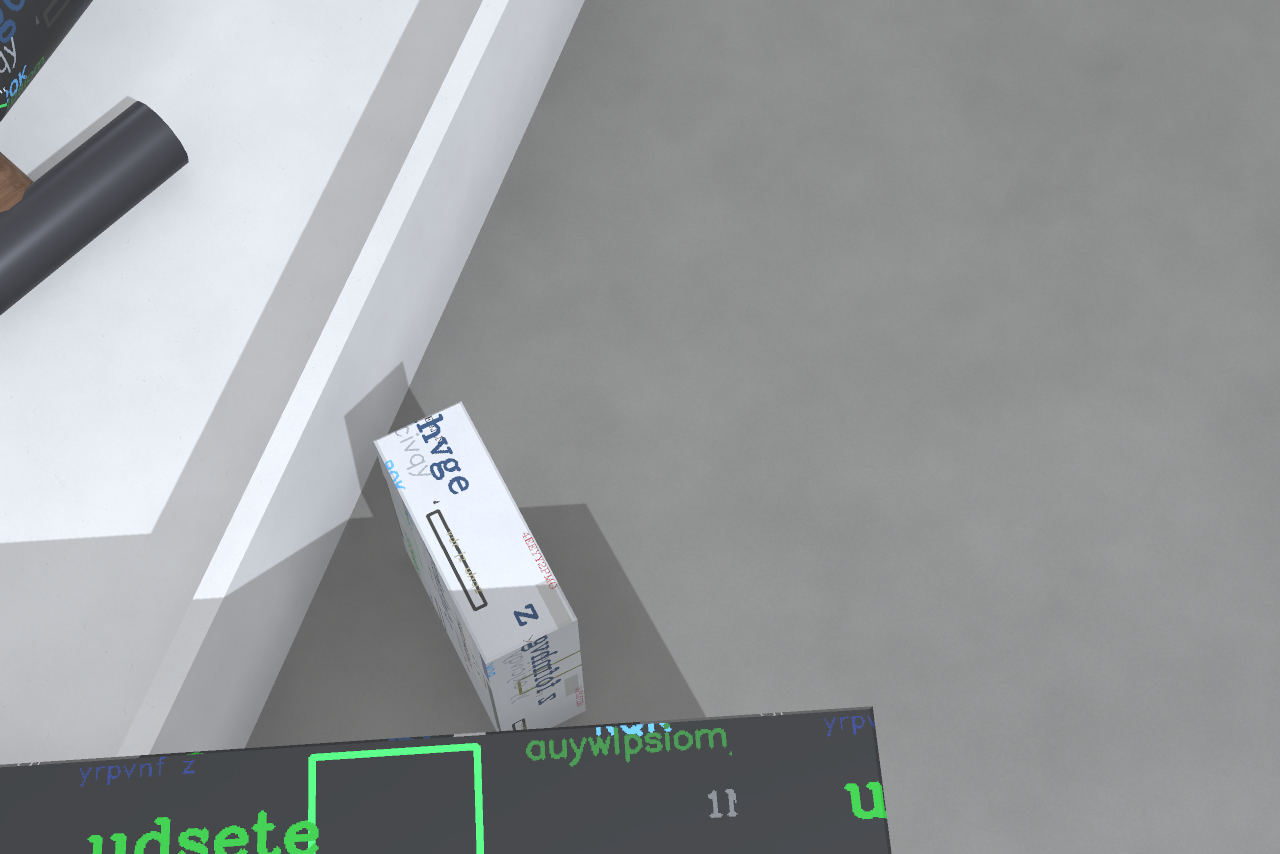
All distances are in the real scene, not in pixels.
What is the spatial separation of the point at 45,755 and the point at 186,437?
11.0 centimetres

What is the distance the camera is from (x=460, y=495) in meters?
0.504

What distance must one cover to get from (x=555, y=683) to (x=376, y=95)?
24.2cm

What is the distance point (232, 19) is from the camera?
0.673 meters

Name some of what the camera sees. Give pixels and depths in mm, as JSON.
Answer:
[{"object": "box", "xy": [484, 572], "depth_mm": 495}]

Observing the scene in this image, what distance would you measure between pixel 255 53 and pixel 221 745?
0.262 m

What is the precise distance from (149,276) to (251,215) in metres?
0.040

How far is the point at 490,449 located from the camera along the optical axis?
60.1 centimetres

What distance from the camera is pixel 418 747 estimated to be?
0.375 meters

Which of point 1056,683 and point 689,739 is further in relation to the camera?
point 1056,683

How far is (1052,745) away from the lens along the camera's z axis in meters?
0.558

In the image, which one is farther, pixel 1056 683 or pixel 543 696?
pixel 1056 683

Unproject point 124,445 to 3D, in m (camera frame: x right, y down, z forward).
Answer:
(-0.166, 0.006, 0.598)

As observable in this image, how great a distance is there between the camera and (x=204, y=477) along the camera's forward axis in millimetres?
593

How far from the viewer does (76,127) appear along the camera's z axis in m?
0.653

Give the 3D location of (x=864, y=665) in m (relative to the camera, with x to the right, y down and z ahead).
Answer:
(0.069, 0.073, 0.569)

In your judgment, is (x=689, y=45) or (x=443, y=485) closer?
(x=443, y=485)

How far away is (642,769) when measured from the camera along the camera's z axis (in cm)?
37.3
